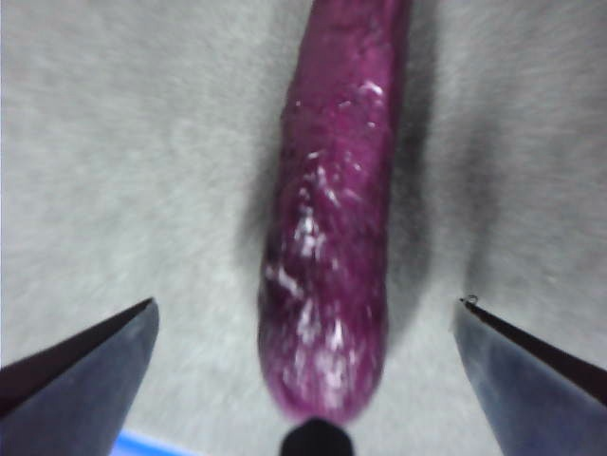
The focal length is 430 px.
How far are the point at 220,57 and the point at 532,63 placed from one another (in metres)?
0.10

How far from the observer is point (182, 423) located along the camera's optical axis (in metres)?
0.18

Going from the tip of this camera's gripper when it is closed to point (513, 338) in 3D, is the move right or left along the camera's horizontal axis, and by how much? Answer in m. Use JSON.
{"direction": "right", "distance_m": 0.050}

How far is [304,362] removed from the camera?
121 mm

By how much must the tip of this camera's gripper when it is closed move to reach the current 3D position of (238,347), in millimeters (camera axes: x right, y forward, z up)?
(-29, 36, -22)

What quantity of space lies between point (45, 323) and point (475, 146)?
0.19 m

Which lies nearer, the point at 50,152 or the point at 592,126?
the point at 592,126

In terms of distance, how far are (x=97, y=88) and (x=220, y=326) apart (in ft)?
0.34

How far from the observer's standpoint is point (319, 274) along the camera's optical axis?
0.12 meters

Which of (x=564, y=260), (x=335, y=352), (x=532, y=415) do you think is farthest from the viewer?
(x=564, y=260)

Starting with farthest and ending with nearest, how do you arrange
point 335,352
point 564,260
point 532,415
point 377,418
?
point 377,418, point 564,260, point 335,352, point 532,415

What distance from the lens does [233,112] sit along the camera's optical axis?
154 millimetres

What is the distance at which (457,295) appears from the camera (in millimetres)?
147

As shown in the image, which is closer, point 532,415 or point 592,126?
point 532,415

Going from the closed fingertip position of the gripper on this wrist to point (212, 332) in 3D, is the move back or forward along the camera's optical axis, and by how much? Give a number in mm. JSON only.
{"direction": "forward", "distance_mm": 38}

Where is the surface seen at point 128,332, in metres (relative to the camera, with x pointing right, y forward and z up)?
(-0.046, 0.108, -0.027)

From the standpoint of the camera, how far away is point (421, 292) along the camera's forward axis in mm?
150

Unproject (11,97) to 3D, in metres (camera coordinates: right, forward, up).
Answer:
(-0.121, 0.172, 0.052)

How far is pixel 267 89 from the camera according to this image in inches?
5.89

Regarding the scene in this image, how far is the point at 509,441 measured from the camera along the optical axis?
10.6 centimetres

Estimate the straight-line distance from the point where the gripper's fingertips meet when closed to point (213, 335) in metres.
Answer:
0.06

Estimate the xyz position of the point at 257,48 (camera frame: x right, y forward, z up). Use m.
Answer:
(-0.018, 0.148, 0.061)

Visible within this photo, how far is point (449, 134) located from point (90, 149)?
0.441 ft

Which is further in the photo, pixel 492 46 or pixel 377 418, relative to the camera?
pixel 377 418

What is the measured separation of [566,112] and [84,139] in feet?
0.56

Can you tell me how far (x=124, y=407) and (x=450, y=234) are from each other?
0.11 m

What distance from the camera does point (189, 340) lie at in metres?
0.17
